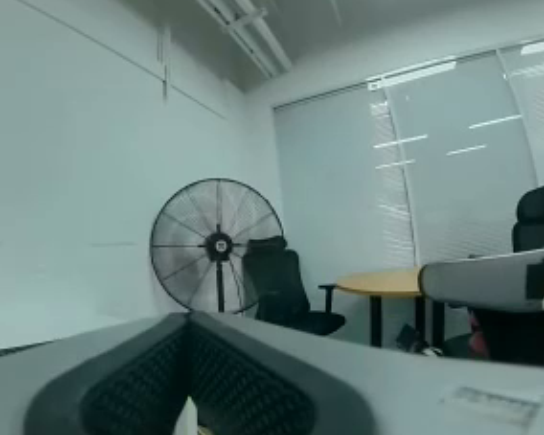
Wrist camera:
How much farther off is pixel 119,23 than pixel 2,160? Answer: 0.60 metres farther.
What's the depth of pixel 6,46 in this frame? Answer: Roughly 0.70 metres.
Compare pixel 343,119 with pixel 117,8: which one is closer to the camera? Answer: pixel 117,8
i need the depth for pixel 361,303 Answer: I'd say 2.52 metres.
